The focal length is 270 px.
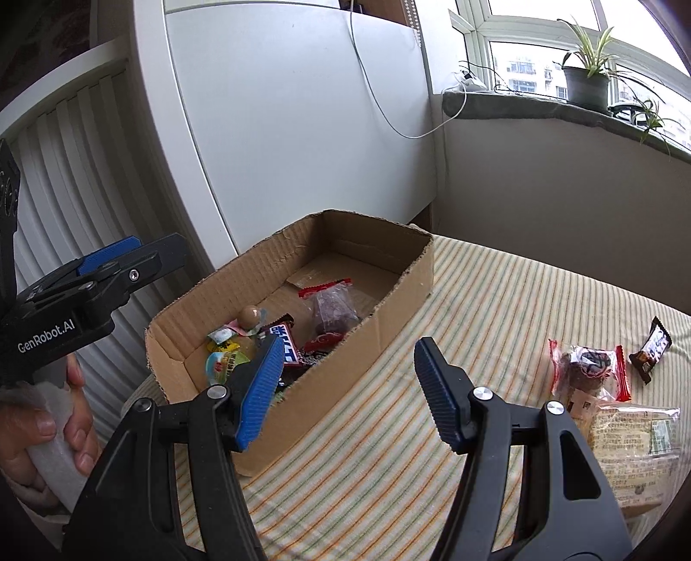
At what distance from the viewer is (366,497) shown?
0.125m

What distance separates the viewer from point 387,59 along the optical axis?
0.422m

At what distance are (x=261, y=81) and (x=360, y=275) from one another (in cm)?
28.5

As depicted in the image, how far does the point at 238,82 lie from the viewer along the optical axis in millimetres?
245

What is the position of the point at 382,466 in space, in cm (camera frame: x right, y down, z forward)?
(2.4, 12.8, 14.1)

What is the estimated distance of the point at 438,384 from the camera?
0.082 m

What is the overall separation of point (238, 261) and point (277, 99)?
22.3cm

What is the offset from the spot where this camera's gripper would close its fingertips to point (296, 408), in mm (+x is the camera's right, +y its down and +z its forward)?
(-32, 47, 18)

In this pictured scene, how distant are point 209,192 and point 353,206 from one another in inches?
10.89

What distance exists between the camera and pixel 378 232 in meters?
0.288

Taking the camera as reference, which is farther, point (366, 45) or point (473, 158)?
point (473, 158)

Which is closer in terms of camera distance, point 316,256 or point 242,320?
point 242,320

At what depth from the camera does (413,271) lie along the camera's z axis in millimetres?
205

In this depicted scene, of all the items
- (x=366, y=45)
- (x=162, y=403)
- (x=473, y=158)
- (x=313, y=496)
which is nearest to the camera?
(x=313, y=496)

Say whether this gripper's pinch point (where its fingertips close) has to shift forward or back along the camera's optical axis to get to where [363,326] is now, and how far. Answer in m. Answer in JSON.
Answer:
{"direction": "forward", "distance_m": 0.043}

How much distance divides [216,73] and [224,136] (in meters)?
0.085

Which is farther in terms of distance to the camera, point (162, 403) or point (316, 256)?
point (316, 256)

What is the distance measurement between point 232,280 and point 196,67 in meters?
0.257

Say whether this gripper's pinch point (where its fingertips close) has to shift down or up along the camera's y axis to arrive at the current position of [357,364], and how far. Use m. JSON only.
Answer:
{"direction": "down", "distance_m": 0.031}

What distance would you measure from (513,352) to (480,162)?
1.932ft

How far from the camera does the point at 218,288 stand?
261 millimetres

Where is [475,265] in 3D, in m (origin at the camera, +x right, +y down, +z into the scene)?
(0.150, -0.008, 0.284)

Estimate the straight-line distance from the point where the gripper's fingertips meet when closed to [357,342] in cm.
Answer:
4.8

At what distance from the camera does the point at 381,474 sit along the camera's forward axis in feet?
0.448

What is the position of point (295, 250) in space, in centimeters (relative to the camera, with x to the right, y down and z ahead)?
(-6.3, -2.8, 32.4)

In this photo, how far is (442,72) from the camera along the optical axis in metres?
0.587

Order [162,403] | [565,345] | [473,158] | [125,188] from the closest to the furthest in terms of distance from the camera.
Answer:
[565,345] < [162,403] < [125,188] < [473,158]
